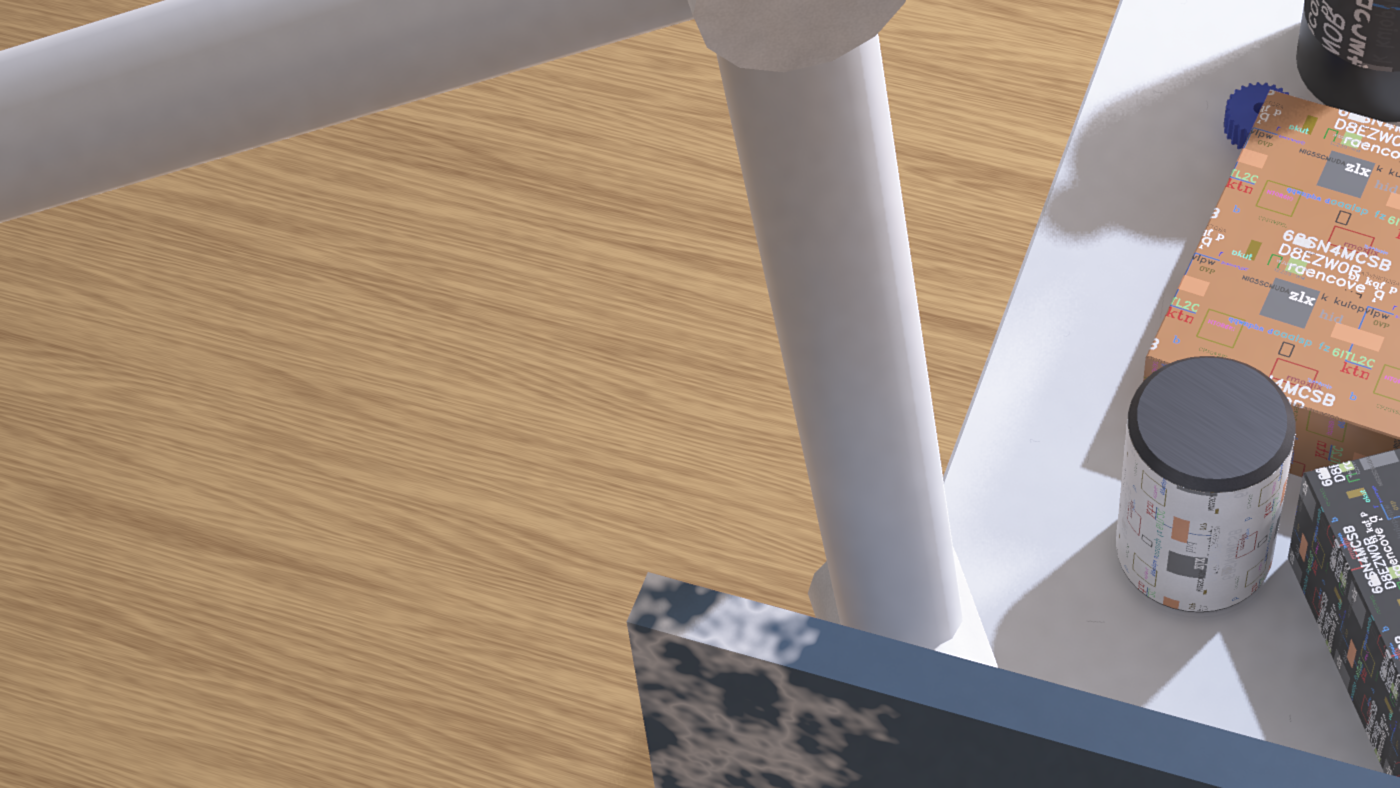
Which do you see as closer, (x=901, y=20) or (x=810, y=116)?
(x=810, y=116)

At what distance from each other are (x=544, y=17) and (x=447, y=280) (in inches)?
61.16

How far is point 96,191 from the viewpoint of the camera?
812mm

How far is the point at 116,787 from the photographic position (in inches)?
81.14

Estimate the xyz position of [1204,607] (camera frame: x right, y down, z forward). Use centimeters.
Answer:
(23.5, 10.0, 132.6)

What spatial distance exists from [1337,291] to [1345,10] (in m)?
0.168

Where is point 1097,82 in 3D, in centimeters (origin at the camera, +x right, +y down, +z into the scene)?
(21.4, -16.8, 153.0)

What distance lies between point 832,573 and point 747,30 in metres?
0.331

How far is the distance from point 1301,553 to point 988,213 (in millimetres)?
1018

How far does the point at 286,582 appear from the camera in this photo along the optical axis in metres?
2.154

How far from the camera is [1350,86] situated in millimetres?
1487

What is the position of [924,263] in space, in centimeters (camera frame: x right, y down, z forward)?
(18.1, -10.5, 229.1)

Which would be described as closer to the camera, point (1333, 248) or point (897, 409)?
point (897, 409)

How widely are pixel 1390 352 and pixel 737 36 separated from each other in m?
0.668

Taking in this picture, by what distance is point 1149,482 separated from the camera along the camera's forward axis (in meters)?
1.266

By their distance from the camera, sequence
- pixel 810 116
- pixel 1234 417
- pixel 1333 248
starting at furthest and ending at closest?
pixel 1333 248, pixel 1234 417, pixel 810 116

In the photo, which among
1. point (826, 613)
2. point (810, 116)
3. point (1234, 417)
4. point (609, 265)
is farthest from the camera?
point (609, 265)

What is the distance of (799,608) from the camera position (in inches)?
83.07

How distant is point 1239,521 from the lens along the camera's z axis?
127.0 cm

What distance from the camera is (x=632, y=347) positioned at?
226.1cm

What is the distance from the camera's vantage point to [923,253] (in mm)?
2297

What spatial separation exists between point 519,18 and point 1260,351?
0.666 m
